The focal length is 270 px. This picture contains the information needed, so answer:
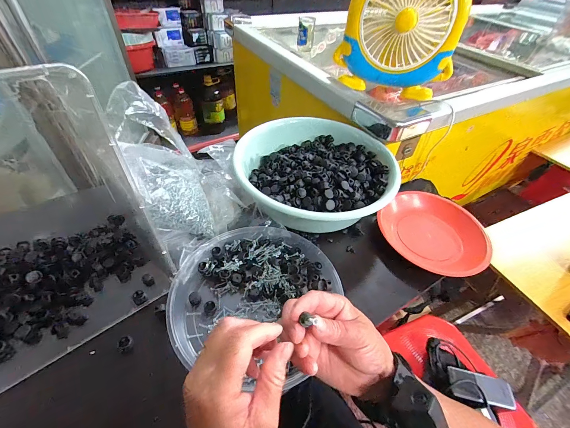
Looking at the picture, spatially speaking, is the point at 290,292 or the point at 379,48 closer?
the point at 290,292

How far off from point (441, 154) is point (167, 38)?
5.287ft

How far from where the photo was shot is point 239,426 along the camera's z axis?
0.576 ft

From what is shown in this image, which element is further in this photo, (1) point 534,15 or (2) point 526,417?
(1) point 534,15

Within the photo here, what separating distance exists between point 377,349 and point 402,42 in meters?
0.630

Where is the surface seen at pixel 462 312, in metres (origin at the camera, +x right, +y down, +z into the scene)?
(0.838, 0.463, 1.264)

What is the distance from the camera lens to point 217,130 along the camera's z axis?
6.404 feet

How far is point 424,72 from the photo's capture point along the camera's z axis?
0.627 metres

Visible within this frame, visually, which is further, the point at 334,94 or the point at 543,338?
the point at 543,338

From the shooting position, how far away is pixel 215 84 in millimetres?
1778

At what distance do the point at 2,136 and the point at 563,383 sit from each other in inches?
86.34

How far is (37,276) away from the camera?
36.8 centimetres

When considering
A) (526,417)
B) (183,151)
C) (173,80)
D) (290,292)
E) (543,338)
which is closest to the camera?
(290,292)

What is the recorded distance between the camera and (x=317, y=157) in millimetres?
523

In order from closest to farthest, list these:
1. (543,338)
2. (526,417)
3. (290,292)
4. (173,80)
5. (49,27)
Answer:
(290,292) → (526,417) → (543,338) → (49,27) → (173,80)

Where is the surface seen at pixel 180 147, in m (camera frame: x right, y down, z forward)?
(-0.178, -0.113, 0.456)

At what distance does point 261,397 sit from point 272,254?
25.0 centimetres

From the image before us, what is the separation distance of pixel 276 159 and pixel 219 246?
0.687 ft

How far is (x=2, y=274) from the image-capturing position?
0.356 metres

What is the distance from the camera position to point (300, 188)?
1.482 ft

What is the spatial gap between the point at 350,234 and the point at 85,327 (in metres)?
0.430

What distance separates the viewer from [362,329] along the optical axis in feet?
0.821

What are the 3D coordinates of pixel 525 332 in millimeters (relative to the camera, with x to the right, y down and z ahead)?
(776, 382, 865)
